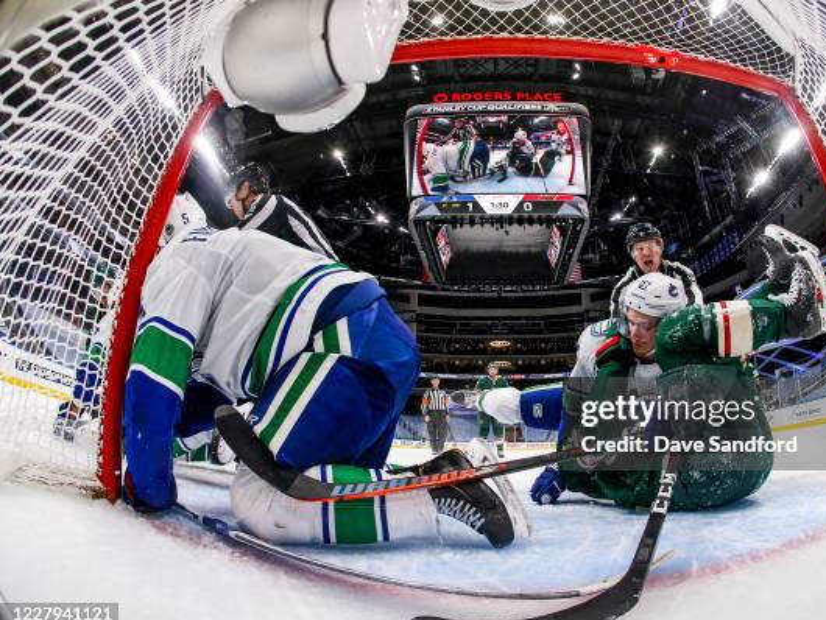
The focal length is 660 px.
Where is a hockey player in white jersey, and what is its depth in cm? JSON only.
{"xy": [289, 383], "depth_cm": 162.8}
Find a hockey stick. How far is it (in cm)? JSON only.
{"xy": [349, 491], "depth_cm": 149.6}
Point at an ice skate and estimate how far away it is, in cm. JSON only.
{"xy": [795, 281], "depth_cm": 173.3}
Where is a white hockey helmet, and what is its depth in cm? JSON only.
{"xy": [653, 295], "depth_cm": 200.5}
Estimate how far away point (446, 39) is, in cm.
212.4
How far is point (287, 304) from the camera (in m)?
1.71
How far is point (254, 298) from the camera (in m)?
1.72
